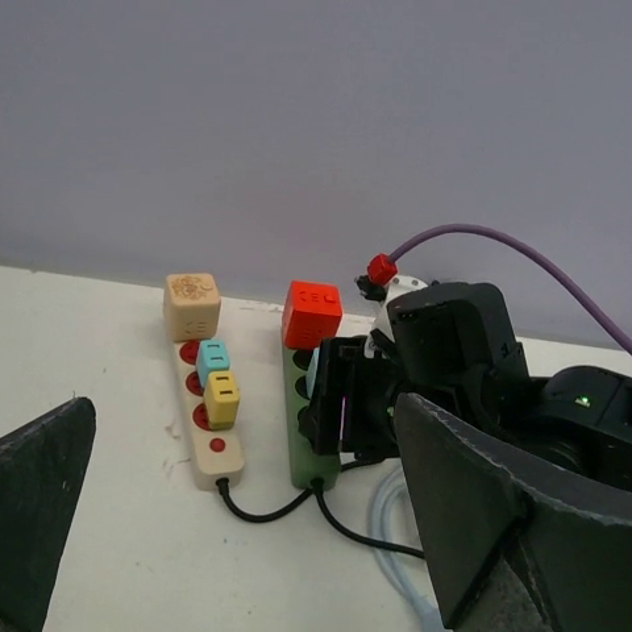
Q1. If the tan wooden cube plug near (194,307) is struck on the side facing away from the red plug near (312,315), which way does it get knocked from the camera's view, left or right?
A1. Right.

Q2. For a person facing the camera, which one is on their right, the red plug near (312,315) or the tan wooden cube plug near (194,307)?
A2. The tan wooden cube plug.

